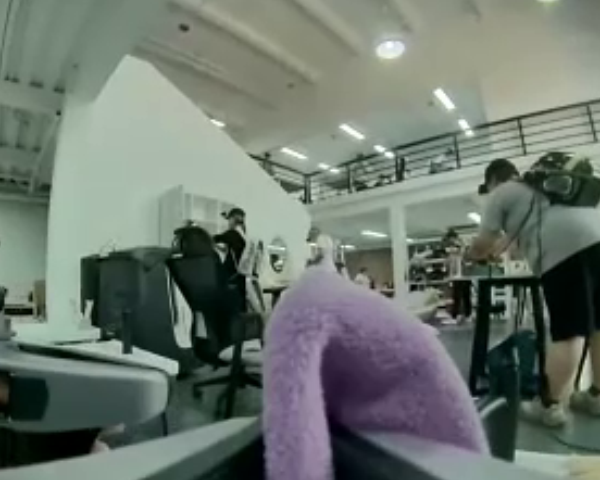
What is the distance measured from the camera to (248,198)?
16.334ft

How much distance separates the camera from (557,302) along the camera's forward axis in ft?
4.364

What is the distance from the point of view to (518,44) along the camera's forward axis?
524.8cm

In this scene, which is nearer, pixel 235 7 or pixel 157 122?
pixel 157 122

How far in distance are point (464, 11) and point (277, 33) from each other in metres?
4.073

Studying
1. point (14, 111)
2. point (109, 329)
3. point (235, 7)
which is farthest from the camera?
point (235, 7)

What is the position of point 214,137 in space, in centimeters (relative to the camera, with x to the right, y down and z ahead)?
(-125.7, -150.6, 466.0)

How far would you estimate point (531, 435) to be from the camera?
1260 millimetres

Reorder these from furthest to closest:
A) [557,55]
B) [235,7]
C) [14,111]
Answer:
[235,7] → [557,55] → [14,111]

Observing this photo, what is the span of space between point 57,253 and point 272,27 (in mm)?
6479

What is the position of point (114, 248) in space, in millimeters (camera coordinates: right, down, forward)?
(-1514, 62, 2478)

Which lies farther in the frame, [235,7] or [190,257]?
[235,7]

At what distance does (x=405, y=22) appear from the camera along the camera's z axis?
6.238m

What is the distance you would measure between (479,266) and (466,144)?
5.541 metres

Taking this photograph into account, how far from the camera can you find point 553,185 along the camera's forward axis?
4.447ft

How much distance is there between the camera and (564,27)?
4.575m

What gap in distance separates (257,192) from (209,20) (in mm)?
3892

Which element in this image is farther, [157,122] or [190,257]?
[157,122]

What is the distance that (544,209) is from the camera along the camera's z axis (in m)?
1.400

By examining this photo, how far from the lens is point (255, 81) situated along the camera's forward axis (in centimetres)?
785.5

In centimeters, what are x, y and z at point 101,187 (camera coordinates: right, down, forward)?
(-208.7, -56.3, 314.9)

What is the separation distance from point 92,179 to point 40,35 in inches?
56.56

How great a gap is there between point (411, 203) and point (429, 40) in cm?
376.4
